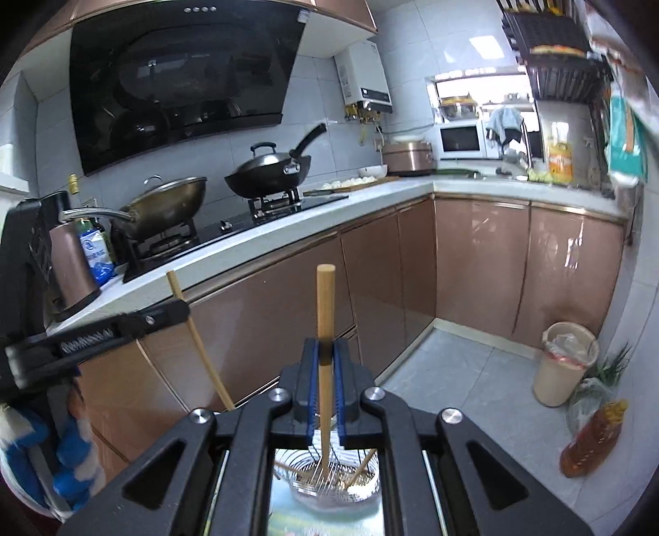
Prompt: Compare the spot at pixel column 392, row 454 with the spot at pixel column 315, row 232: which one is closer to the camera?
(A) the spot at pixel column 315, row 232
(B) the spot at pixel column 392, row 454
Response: B

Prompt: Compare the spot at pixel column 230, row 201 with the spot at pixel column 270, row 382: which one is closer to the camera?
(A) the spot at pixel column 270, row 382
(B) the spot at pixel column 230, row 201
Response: A

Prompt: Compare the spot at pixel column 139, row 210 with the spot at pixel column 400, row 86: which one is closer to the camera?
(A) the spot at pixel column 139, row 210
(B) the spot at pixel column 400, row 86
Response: A

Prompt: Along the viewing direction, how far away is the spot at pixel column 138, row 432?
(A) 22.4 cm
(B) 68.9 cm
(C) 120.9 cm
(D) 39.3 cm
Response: D

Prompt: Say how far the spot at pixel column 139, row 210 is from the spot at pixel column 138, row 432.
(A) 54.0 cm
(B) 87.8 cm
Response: A

